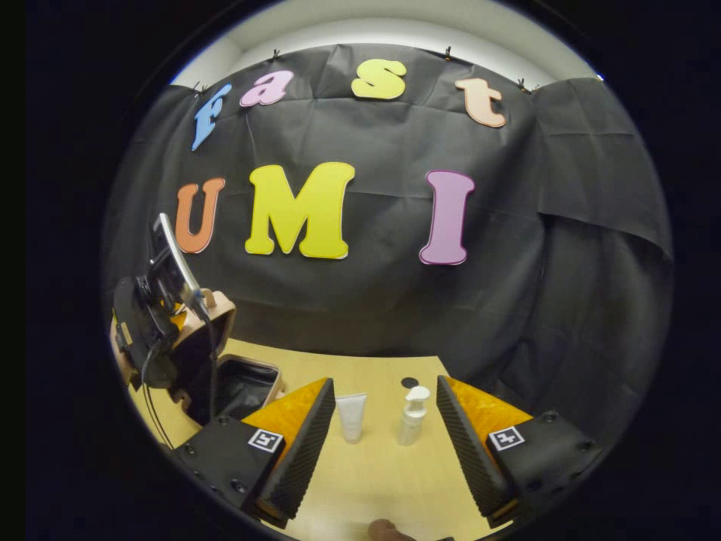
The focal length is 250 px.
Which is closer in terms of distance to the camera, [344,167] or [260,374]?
[260,374]

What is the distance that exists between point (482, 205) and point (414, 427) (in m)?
0.76

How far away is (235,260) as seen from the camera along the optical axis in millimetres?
785

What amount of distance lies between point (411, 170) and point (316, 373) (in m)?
0.77

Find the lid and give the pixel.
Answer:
[215,315]

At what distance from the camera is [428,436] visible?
1.427 ft

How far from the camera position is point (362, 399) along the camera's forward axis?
1.212 ft

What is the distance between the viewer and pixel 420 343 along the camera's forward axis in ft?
2.69

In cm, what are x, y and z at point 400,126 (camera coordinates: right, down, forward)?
(11.9, -54.7, 68.5)

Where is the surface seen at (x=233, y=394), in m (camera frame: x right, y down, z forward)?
(-0.336, 0.343, 0.492)

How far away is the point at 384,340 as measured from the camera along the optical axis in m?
0.81

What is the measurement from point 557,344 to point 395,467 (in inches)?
31.13

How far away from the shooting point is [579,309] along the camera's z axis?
2.042 feet

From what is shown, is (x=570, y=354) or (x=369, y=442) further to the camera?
(x=570, y=354)

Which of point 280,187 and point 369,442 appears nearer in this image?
point 369,442

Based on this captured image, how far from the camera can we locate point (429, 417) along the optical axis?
1.670 feet

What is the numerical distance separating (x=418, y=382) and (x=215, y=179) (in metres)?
1.06

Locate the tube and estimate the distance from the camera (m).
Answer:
[351,415], 0.360 m

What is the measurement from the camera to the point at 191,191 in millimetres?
757
